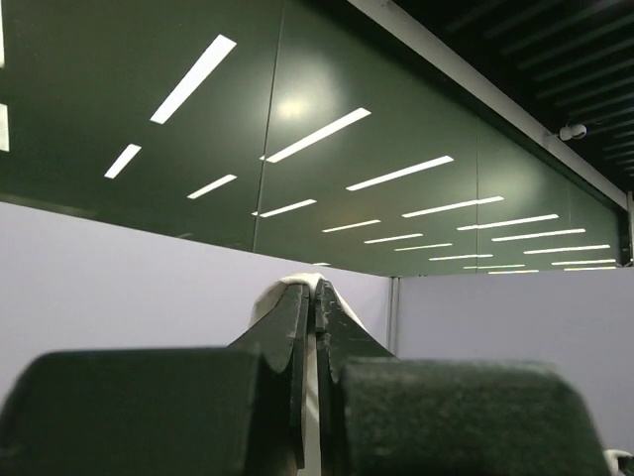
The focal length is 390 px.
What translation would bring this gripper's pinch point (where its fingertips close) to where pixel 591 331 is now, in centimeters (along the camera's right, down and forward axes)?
(56.8, 16.7, 64.1)

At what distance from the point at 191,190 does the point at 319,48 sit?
0.84 metres

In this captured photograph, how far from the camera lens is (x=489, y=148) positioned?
220.5 centimetres

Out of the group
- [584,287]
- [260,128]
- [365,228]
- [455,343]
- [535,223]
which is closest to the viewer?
[584,287]

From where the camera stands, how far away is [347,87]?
155.7 centimetres

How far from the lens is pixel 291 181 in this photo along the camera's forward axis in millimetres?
1306

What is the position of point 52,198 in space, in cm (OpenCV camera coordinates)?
(-56.1, -9.0, 80.7)

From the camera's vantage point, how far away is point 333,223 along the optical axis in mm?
1402

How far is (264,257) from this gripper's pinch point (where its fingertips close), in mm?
824

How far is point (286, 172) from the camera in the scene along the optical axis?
4.265 ft

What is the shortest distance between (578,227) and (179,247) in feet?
9.83

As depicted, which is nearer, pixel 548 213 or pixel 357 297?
pixel 357 297

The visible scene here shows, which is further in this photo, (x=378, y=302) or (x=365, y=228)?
(x=365, y=228)

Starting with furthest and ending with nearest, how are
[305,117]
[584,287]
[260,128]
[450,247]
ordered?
1. [450,247]
2. [305,117]
3. [260,128]
4. [584,287]

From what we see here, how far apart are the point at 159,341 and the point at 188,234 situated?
0.985ft

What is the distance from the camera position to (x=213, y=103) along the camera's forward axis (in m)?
1.11

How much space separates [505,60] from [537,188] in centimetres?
92.9

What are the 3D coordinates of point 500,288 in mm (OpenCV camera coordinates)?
(443, 113, 935)

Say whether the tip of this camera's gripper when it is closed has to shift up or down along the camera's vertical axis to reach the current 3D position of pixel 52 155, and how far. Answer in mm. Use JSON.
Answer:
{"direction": "up", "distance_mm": 206}

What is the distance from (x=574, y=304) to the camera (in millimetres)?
821

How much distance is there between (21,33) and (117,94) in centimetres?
20.7

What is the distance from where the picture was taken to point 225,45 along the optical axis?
46.37 inches

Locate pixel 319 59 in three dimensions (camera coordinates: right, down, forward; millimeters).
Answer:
(4, -696, 1474)

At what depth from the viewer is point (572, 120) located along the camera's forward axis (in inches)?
91.28

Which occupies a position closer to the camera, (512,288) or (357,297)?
(512,288)

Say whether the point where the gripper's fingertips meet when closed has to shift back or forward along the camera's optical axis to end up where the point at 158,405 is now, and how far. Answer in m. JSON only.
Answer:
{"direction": "back", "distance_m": 0.118}

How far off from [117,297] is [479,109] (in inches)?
81.83
